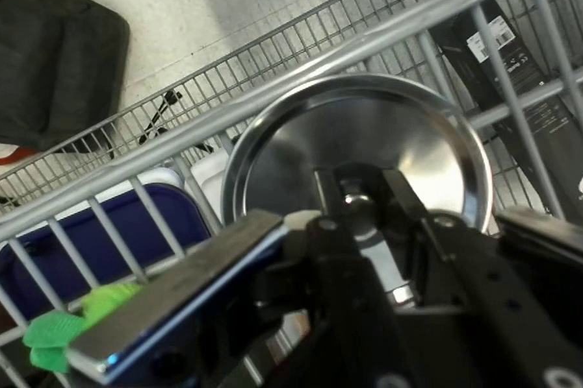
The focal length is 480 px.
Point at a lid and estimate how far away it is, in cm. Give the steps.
Pixel: (357, 128)
Edges: (234, 145), (485, 153)
Size in pixels = sqrt((485 - 234)^2 + (153 - 145)^2) = 251 px
Real size: about 8.7 cm
Depth = focal length * real size / size in pixels = 480 * 8.7 / 251 = 16.6 cm
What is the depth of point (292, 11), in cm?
81.5
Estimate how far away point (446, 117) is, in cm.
16.6
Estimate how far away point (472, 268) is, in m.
0.100
